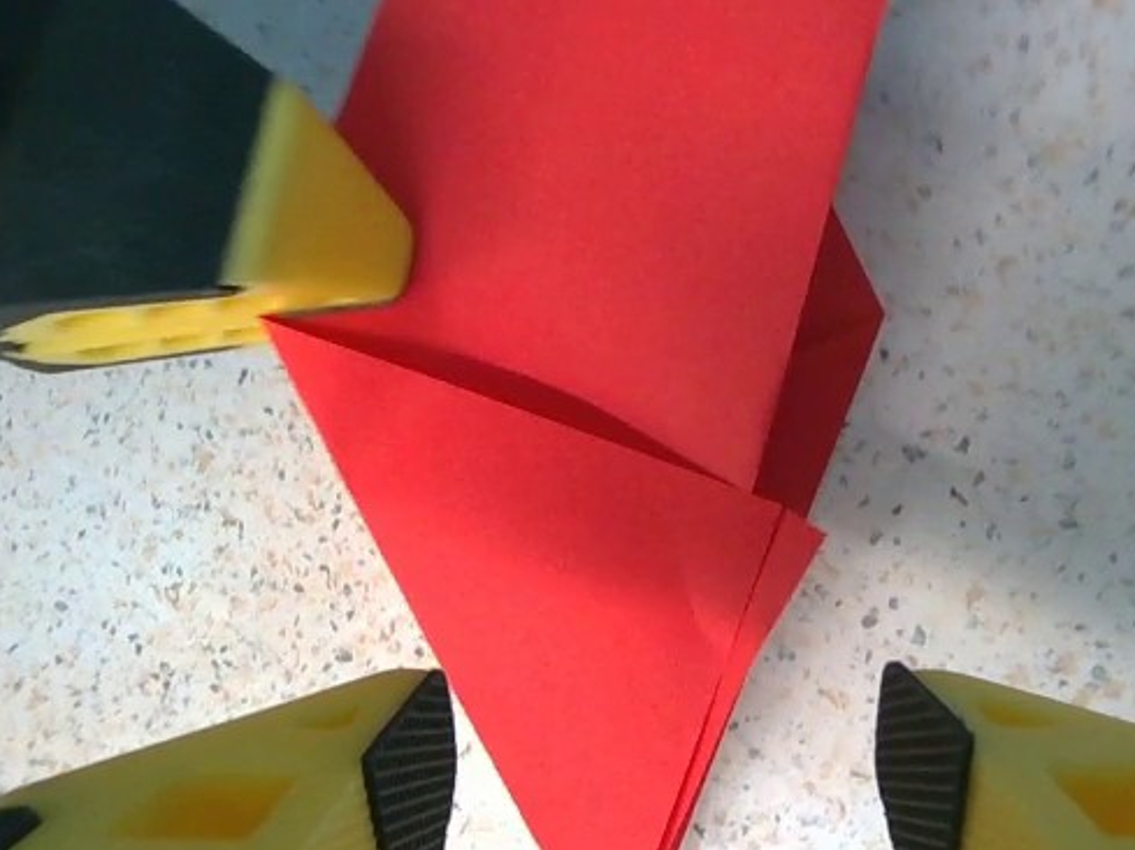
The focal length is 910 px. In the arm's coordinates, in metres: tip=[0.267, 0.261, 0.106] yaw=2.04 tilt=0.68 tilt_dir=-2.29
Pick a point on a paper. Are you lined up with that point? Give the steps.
Paper: at (581, 433)
Where the gripper would land if it went straight down: (782, 636)
Error right in the image ≈ -0.032 m
Error up in the image ≈ 0.036 m
Image right, in the arm's axes = (cos(yaw), sin(yaw)) = (cos(2.04), sin(2.04)) = (-0.452, 0.892)
Image up, in the arm's axes = (-sin(yaw), cos(yaw)) = (-0.892, -0.452)
Move = error right × image right + error up × image up = -0.032 × (-0.452, 0.892) + 0.036 × (-0.892, -0.452) = (-0.018, -0.045) m
New position = tip + move = (0.267, 0.261) + (-0.018, -0.045) = (0.249, 0.216) m
Length of the move = √((-0.018)² + (-0.045)²) = 0.048 m
Lined up (within 0.02 m)? 0.048 ≥ 0.02, so no
